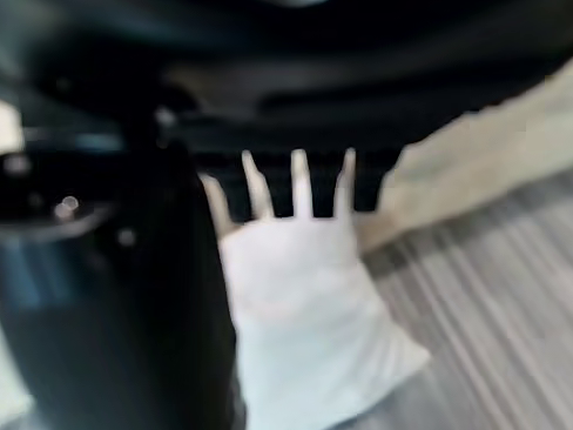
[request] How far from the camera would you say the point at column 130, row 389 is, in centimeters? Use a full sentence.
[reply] The point at column 130, row 389 appears at a camera distance of 8.5 centimeters.
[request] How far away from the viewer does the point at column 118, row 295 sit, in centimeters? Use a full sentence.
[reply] The point at column 118, row 295 has a depth from the camera of 7.6 centimeters.
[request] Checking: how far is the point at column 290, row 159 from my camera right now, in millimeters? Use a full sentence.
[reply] The point at column 290, row 159 sits 111 millimeters from the camera.
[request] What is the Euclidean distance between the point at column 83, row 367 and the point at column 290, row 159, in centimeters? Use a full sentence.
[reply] A string stretched from the point at column 83, row 367 to the point at column 290, row 159 would measure 7.4 centimeters.
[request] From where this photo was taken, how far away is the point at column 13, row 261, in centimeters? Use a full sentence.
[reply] The estimated depth of the point at column 13, row 261 from the camera is 6.8 centimeters.
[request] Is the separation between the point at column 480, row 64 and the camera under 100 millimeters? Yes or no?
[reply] Yes.
